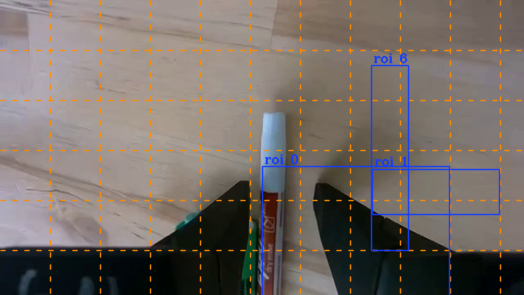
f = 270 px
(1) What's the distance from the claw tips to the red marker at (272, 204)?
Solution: Something like 1.1 cm.
